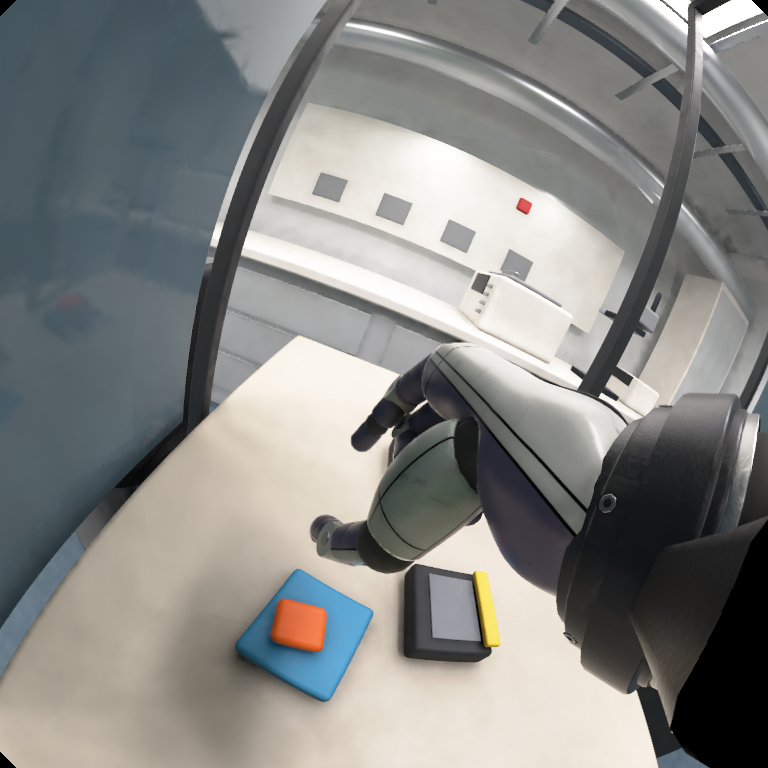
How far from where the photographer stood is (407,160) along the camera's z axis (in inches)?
82.36

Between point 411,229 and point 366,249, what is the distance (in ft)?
1.354

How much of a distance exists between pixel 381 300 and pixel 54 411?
1328 millimetres

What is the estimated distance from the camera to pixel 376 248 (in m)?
2.482

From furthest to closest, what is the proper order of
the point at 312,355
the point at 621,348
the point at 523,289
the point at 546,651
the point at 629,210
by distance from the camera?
the point at 629,210
the point at 523,289
the point at 312,355
the point at 621,348
the point at 546,651

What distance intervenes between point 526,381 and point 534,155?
3.055 meters

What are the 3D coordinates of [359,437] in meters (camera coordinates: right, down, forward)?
(-0.014, 0.030, 0.180)

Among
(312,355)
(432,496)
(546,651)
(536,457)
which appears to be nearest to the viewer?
(536,457)

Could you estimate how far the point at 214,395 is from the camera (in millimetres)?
1679

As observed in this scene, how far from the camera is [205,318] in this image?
38.8 centimetres

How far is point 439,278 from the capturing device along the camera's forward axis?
2553 millimetres

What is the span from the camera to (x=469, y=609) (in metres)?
0.272

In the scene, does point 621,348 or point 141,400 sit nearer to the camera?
point 141,400

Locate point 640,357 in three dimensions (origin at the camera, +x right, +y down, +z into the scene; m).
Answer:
(2.770, -0.286, 2.681)

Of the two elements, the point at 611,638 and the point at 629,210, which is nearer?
the point at 611,638

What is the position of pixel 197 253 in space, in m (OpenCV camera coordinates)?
(-0.214, -0.150, 0.303)

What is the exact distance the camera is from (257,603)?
0.233m

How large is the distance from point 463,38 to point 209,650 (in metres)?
3.554

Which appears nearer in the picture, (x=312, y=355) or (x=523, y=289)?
(x=312, y=355)

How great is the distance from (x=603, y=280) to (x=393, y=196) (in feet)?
6.554

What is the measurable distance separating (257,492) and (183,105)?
16.34 inches

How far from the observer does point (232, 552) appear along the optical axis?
26.9 centimetres

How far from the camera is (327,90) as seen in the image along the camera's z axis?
6.272 feet
